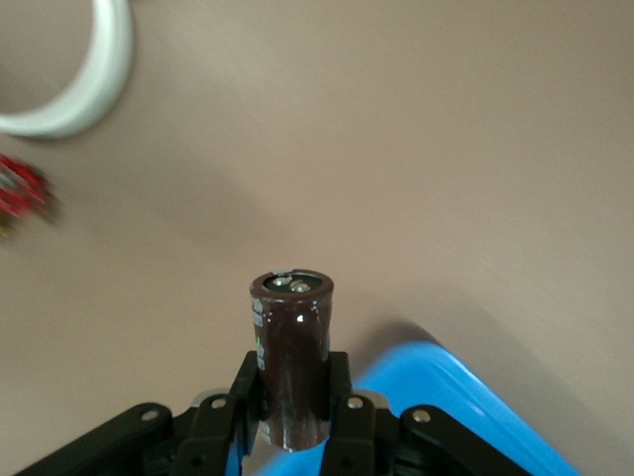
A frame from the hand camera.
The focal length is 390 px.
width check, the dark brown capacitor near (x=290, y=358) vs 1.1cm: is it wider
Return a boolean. True
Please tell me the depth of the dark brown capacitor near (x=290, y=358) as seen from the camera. ~12.9cm
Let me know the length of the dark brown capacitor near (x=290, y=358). ~6.5cm
